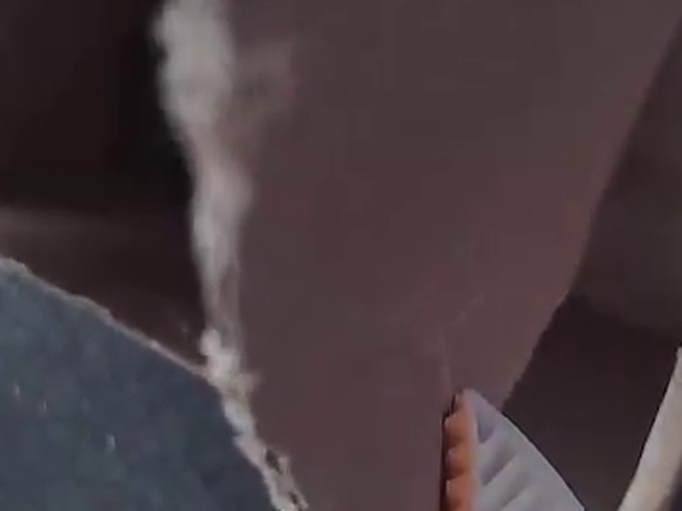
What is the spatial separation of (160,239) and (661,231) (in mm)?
112

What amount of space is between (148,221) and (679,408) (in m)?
0.14

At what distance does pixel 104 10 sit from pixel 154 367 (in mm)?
109

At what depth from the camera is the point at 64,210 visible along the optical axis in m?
0.23

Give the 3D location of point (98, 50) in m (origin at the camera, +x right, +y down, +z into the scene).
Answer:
(-0.063, -0.052, 0.261)

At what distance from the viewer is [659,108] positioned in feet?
0.72

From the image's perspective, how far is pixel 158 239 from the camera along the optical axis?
0.24m

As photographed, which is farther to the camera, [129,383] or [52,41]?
[129,383]

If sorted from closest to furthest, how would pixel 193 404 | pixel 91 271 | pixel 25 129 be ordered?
pixel 91 271 < pixel 25 129 < pixel 193 404

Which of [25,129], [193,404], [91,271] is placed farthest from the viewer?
[193,404]

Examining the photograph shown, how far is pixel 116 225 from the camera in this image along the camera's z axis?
236 millimetres

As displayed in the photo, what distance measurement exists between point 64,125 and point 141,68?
31 mm

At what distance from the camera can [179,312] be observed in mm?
215

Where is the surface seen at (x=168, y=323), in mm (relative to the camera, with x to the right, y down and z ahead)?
(-35, 14, 211)

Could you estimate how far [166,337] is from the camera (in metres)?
0.21

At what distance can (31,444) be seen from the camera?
350mm

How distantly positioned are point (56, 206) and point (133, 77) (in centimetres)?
5.5

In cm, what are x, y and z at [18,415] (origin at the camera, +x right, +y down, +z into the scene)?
(-11.4, 5.6, 35.1)

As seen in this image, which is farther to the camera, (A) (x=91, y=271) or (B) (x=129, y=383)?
(B) (x=129, y=383)

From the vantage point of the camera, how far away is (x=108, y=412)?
1.068 feet

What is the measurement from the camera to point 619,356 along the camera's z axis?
0.725 ft

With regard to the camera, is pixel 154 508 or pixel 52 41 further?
pixel 154 508

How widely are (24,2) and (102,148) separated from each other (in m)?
0.05
